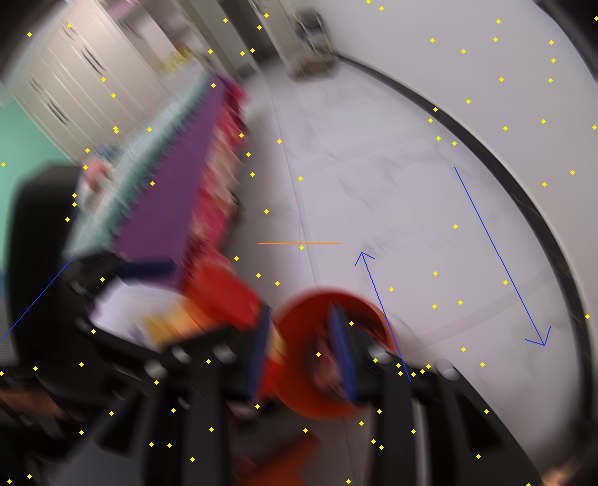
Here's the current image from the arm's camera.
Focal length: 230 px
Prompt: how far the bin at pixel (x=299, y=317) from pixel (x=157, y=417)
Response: around 16.1 in

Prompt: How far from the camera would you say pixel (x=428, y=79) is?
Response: around 28.1 in

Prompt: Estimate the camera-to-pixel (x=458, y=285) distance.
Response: around 20.6 in

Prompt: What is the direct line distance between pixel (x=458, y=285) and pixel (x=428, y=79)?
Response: around 36.8 in

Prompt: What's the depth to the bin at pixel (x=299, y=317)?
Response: around 17.5 in

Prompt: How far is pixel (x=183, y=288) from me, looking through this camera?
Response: around 18.1 in

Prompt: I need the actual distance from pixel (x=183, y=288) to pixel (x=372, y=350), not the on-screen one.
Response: around 18.7 in

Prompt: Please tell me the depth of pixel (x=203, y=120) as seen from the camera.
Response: around 28.5 in

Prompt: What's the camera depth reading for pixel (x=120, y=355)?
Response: around 3.3 in

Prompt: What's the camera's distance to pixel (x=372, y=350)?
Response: around 3.1 in

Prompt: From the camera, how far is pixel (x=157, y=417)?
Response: around 1.8 in

